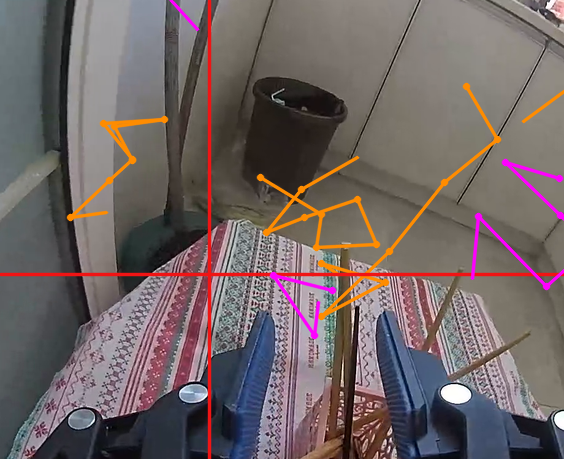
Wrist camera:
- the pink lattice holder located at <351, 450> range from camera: 257 millimeters
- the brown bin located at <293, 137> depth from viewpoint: 922 millimeters
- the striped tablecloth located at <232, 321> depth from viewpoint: 431 millimeters
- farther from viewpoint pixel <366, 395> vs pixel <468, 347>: pixel <468, 347>
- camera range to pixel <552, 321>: 991 millimeters
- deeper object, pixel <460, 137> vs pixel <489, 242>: pixel <489, 242>
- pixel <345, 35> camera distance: 988 millimeters
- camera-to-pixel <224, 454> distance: 69 millimeters
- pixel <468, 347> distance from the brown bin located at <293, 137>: 643 millimeters
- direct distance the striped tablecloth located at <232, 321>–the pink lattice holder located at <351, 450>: 216 millimeters
